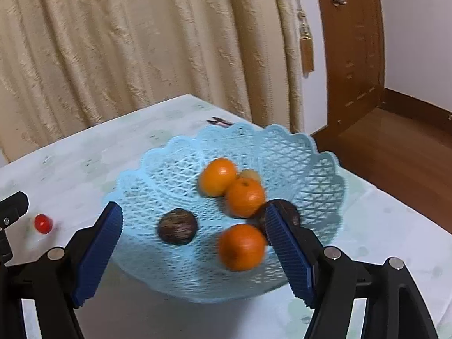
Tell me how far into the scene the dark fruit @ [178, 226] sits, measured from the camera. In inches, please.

8.1 inches.

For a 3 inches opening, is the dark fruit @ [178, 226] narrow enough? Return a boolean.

True

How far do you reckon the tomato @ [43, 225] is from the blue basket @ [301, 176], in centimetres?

31.8 centimetres.

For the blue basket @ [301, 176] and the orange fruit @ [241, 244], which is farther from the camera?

The blue basket.

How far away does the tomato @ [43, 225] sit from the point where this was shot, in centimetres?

26.1 centimetres.

